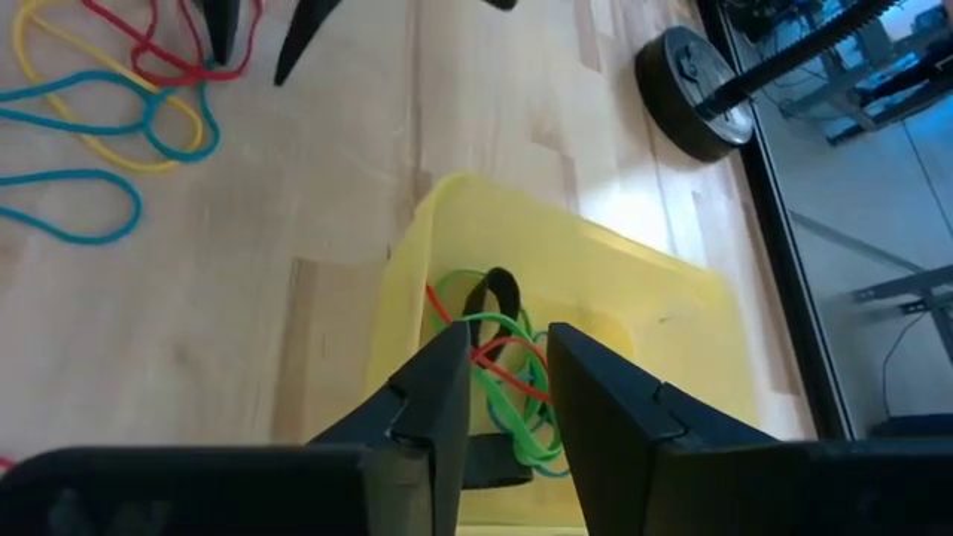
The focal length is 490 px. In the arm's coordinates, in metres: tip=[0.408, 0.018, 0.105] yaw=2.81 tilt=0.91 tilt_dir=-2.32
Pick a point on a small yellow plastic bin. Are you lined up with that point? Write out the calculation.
Small yellow plastic bin: at (654, 322)
Spot straight below the gripper: (368, 417)
Gap right in the picture ≈ 0.166 m
Gap up in the picture ≈ 0.065 m
Picture right, in the arm's axes = (cos(yaw), sin(yaw)) = (cos(2.81), sin(2.81)) = (-0.946, 0.326)
Picture up, in the arm's axes = (-sin(yaw), cos(yaw)) = (-0.326, -0.946)
Move = gap right × picture right + gap up × picture up = 0.166 × (-0.946, 0.326) + 0.065 × (-0.326, -0.946) = (-0.178, -0.007) m
Target = tip + move = (0.408, 0.018) + (-0.178, -0.007) = (0.230, 0.011) m
Distance to move = √((-0.178)² + (-0.007)²) = 0.178 m
Lined up (within 0.02 m)? 0.178 ≥ 0.02, so no
